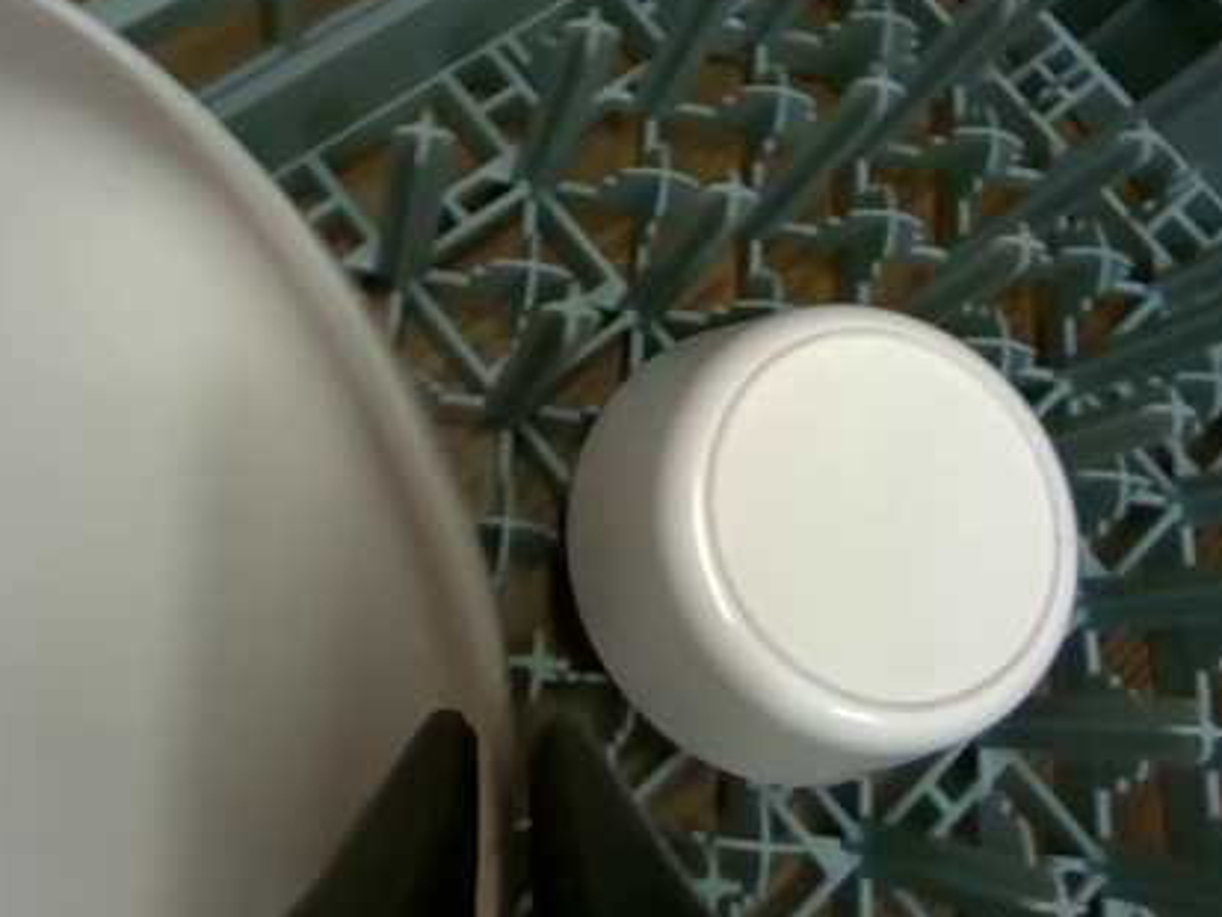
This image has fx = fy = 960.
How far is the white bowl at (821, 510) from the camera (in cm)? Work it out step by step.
Real span ~ 11.3 cm
Opposite edges: (585, 617), (1059, 467)
Span in the image = sqrt((1059 - 585)**2 + (617 - 467)**2) = 497 px
Depth = focal length * real span / span in the image = 960 * 11.3 / 497 = 21.8 cm
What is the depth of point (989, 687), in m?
0.202
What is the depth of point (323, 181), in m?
0.289
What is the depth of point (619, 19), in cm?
32.2
